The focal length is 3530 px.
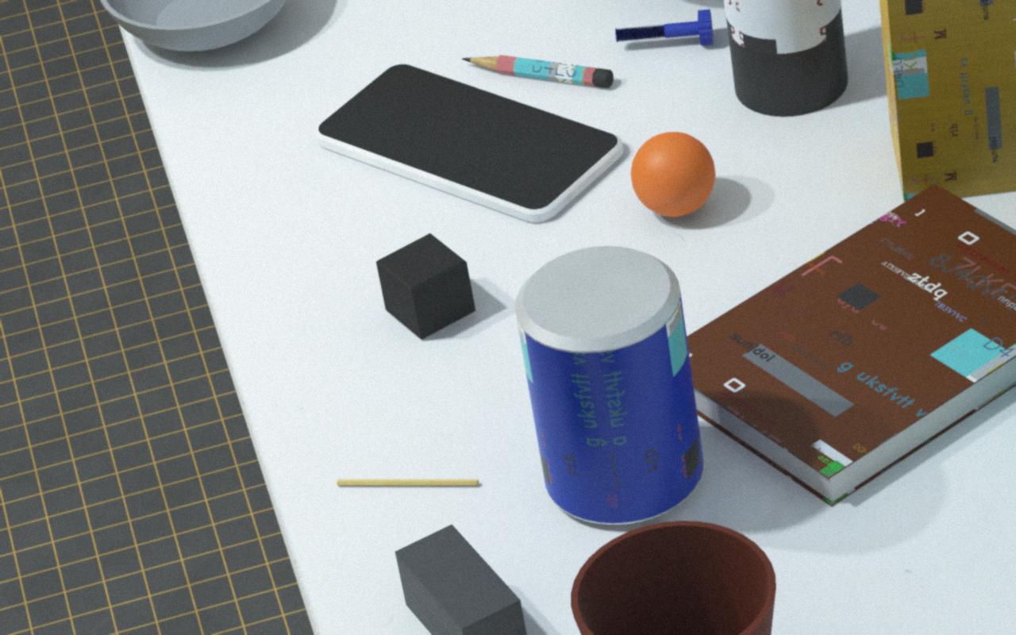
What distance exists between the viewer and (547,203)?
5.882ft

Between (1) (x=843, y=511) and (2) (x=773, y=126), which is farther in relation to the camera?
(2) (x=773, y=126)

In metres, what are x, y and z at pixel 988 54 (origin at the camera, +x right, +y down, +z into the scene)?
(0.233, -0.127, 1.709)

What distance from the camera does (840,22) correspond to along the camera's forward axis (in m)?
1.825

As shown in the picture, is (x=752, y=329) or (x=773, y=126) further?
(x=773, y=126)

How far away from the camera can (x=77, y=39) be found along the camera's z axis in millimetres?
3481

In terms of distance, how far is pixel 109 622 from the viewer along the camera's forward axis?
280.2 cm

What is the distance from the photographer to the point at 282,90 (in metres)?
1.921

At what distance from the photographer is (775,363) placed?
1.654 metres

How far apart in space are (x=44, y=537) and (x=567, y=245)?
121.1 centimetres

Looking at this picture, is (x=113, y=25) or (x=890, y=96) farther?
(x=113, y=25)

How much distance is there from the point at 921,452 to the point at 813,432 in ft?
0.168

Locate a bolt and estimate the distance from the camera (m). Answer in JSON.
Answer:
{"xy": [672, 30], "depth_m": 1.894}

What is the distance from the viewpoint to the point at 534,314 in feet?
5.109

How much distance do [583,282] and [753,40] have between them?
0.290 m

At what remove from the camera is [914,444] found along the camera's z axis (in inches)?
63.69

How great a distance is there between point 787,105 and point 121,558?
116.6 cm

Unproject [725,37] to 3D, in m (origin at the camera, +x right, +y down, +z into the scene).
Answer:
(0.117, -0.151, 1.902)

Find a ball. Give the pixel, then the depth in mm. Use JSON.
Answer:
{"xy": [673, 174], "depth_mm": 1754}
